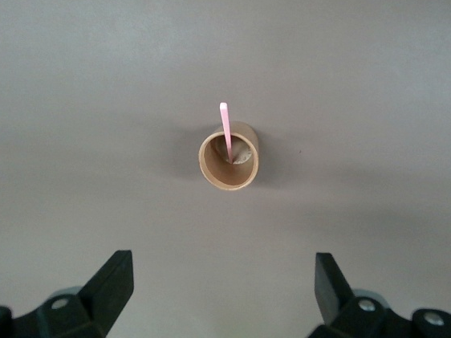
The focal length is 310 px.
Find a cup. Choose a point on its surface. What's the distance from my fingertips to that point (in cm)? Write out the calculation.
Where the fingertips would meet: pixel (227, 259), depth: about 16.4 cm
Cup: pixel (228, 177), depth: about 46.9 cm
Forward = object depth - fingertip depth = 46.9 - 16.4 = 30.5 cm
Right of the fingertips: about -1.8 cm
Down from the fingertips: about -1.4 cm
Total distance = sqrt(forward^2 + right^2 + down^2) = sqrt(30.5^2 + (-1.8)^2 + (-1.4)^2) = 30.6 cm
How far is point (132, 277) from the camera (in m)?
0.154
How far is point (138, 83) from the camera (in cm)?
52.7
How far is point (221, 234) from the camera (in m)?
0.576
